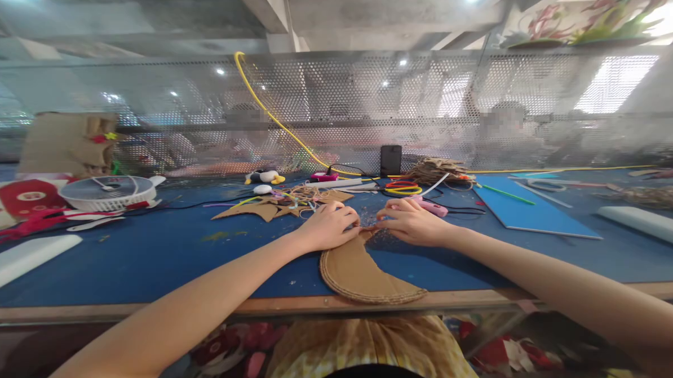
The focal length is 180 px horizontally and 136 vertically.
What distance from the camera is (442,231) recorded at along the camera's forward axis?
10.81 inches

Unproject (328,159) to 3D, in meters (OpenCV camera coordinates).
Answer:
(-0.039, -0.209, 0.943)

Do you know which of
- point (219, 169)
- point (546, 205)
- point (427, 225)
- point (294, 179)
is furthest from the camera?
point (219, 169)

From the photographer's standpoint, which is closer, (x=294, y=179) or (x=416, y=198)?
(x=416, y=198)

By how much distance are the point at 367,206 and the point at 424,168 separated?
312 millimetres

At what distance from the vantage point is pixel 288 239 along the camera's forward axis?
285 mm

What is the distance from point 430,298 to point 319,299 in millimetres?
148

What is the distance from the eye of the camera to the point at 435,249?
0.985 feet

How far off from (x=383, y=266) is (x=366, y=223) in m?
0.141

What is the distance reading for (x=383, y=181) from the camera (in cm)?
64.9

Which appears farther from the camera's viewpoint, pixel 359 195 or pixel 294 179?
pixel 294 179

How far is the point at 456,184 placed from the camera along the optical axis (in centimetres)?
57.5

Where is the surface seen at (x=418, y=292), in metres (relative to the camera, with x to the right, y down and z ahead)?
(0.109, 0.182, 0.226)

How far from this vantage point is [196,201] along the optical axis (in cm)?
57.2

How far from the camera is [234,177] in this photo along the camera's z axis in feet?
2.573

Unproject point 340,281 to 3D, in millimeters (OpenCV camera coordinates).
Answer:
(6, 177, 253)

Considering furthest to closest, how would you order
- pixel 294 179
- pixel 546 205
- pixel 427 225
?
1. pixel 294 179
2. pixel 546 205
3. pixel 427 225

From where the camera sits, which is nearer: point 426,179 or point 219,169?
point 426,179

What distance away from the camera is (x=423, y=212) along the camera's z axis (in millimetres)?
316

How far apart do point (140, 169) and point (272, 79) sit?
3.453 meters

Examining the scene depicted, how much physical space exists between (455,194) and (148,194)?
938 millimetres

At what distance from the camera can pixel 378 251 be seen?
30.8 cm

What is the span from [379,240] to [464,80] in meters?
5.394
